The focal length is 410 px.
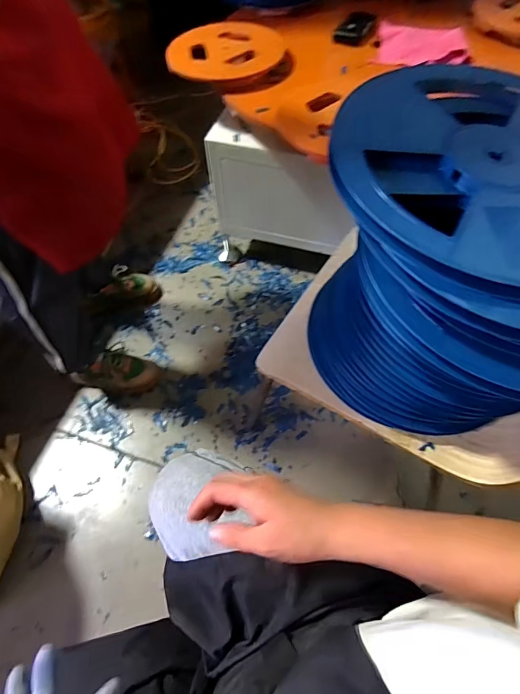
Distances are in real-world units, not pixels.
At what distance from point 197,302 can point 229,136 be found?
1.497 feet

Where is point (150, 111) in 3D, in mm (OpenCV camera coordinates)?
(-421, -908, 1572)

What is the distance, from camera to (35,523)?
3.041ft

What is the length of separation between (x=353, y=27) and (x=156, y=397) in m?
1.026

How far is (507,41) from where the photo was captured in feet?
3.182

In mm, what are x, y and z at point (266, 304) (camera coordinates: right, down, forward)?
(20, -126, 1206)

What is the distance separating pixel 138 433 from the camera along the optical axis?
103.3 centimetres

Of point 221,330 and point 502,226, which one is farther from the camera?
point 221,330

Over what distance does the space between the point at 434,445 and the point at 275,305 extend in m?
0.695

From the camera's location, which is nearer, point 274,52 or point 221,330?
point 274,52

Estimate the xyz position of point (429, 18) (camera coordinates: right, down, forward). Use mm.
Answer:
(421, -813, 1009)

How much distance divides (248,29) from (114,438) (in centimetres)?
104.0

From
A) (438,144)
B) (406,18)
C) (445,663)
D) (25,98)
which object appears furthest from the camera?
(406,18)

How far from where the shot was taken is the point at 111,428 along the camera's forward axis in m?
1.040

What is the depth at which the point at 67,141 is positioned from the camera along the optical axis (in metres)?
0.580

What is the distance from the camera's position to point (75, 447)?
1008 mm

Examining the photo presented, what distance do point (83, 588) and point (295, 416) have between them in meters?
0.598

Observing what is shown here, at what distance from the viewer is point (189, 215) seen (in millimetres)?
1398

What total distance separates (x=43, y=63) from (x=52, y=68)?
0.014 m

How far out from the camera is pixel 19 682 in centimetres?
36.0

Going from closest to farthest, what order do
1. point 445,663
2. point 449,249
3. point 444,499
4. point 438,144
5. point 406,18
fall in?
point 445,663 → point 449,249 → point 438,144 → point 444,499 → point 406,18

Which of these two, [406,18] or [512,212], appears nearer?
[512,212]

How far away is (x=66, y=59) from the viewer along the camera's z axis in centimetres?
55.2
